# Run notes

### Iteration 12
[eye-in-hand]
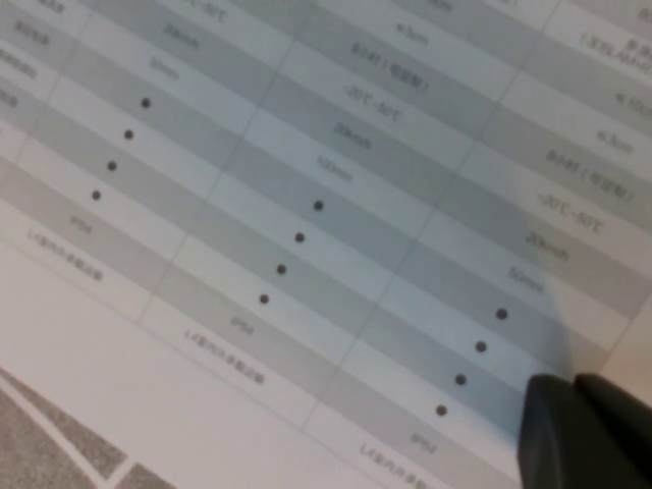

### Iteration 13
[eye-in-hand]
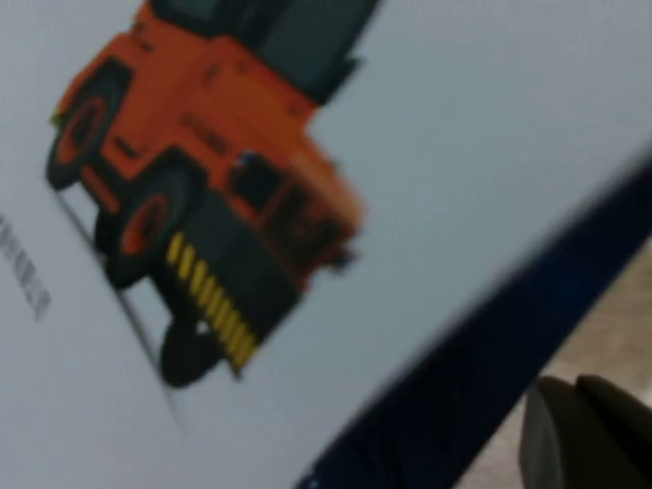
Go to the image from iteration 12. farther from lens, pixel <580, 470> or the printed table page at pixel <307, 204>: the printed table page at pixel <307, 204>
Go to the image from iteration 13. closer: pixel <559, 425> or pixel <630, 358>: pixel <559, 425>
